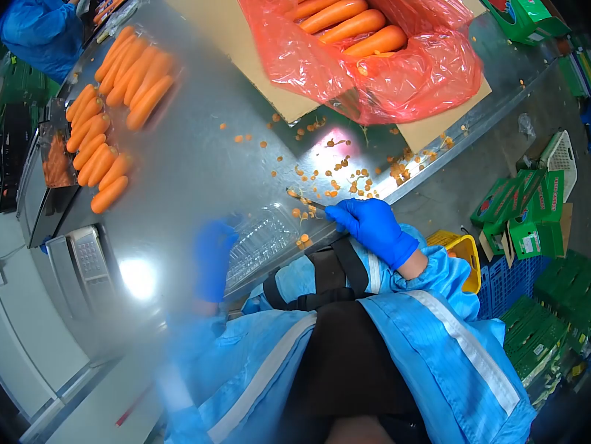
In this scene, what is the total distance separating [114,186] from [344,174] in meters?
0.58

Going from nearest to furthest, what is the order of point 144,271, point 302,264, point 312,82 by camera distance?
point 312,82 → point 302,264 → point 144,271

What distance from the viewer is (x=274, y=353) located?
0.642 ft

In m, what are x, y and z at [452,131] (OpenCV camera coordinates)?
(0.374, -0.210, 0.415)

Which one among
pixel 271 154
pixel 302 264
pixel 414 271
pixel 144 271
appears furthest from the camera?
pixel 144 271

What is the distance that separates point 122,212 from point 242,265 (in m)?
0.40

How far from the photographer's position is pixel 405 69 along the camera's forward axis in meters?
0.23

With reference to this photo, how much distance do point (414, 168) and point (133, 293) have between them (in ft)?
2.83

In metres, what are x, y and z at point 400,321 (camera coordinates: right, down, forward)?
(0.106, 0.101, 0.197)

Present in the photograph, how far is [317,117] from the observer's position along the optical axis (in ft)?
1.42

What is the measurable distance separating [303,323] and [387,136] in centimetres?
39.7

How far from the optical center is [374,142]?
1.433ft

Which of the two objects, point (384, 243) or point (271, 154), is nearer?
point (384, 243)

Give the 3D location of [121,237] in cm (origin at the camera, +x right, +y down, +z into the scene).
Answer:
(-52.3, 5.0, 54.0)

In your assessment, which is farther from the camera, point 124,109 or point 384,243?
point 124,109

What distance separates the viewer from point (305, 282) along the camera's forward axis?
1.207 feet

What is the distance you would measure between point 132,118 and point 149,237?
31.8 centimetres

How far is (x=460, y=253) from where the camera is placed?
1.06 metres

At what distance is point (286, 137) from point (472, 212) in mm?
1351

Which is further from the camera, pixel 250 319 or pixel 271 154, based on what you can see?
pixel 271 154

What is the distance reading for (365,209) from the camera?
0.34 meters

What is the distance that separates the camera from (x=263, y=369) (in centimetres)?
18.0

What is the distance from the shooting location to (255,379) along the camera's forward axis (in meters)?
0.17
